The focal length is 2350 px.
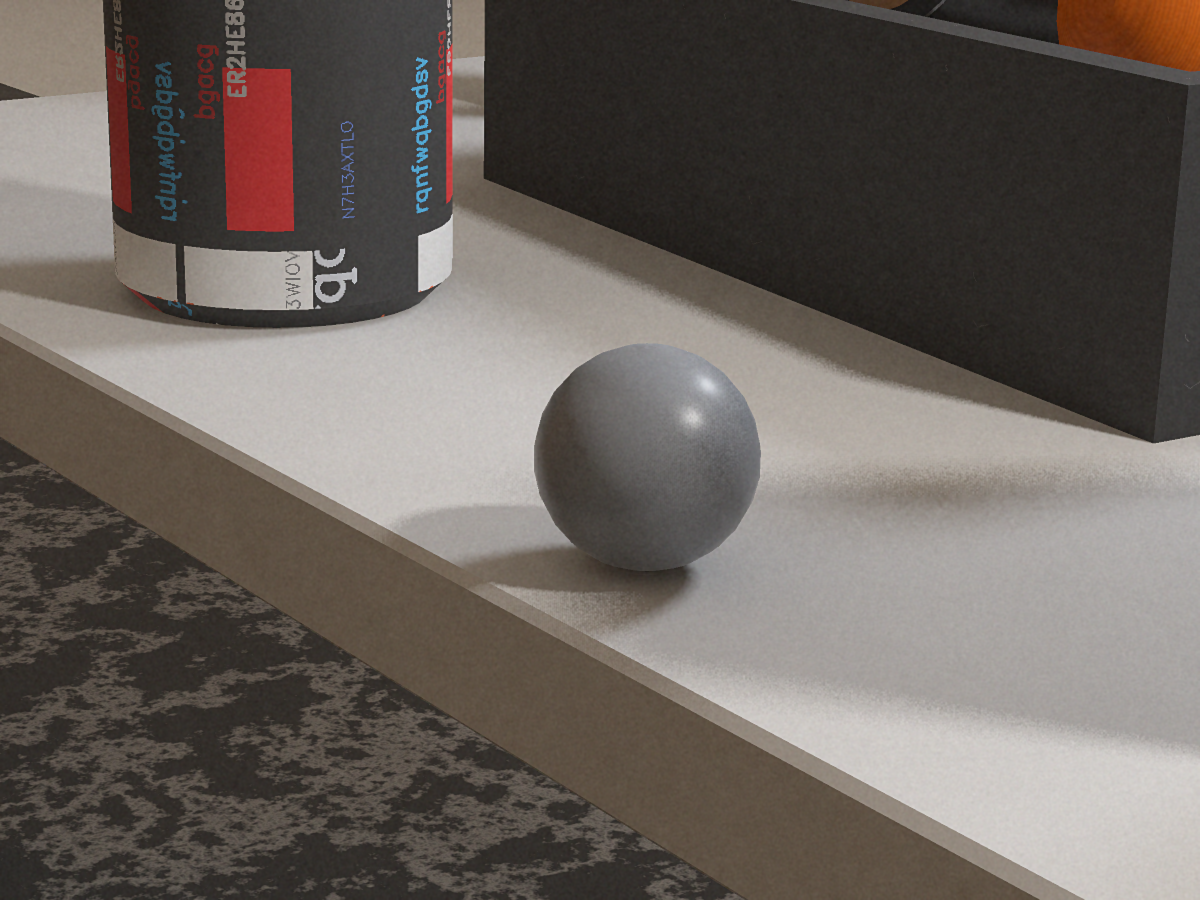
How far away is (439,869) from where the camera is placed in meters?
1.89

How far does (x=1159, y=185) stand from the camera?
47.9 cm

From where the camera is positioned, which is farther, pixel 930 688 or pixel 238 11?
pixel 238 11

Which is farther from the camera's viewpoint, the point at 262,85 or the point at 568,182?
the point at 568,182

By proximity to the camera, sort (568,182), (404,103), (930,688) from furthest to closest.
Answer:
(568,182) → (404,103) → (930,688)

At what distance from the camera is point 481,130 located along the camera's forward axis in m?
0.81

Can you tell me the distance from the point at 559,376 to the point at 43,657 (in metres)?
1.84

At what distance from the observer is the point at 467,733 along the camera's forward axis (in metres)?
2.14

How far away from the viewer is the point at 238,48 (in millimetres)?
537

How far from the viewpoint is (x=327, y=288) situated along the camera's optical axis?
1.829 ft

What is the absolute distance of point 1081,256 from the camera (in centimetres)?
50.2

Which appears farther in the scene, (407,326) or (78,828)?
(78,828)

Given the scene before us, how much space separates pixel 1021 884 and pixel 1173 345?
0.20 m

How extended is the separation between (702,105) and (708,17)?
23mm

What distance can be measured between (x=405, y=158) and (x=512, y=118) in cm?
15.8

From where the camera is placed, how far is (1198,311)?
1.599 feet

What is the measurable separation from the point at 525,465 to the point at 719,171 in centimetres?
17.5

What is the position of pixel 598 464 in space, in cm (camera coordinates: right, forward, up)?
(0.0, 39.4, -0.2)

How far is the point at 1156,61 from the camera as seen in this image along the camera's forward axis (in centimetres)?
55.9

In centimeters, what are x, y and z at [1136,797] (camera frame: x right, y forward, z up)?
(7.6, 33.4, -4.9)

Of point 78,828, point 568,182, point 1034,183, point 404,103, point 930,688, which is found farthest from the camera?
point 78,828

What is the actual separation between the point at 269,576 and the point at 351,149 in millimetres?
125

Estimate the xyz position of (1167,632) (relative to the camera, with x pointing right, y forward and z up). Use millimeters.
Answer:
(95, 393, -31)
